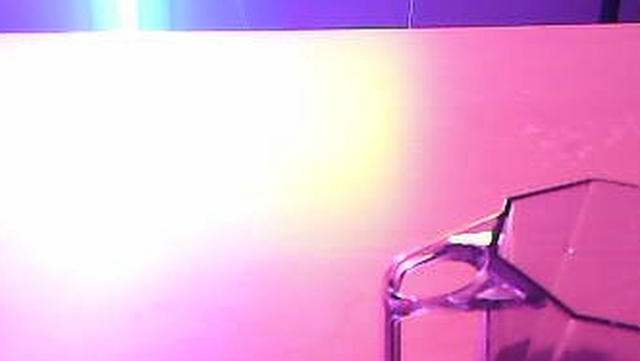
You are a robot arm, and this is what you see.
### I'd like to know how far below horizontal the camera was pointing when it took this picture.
27 deg

